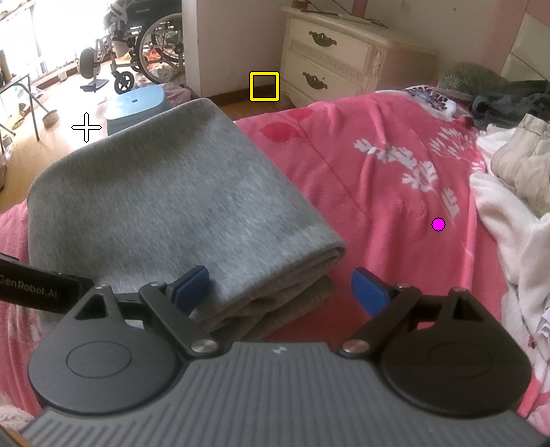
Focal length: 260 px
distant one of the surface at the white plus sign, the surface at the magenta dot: The surface at the white plus sign
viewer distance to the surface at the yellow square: 127.2 centimetres
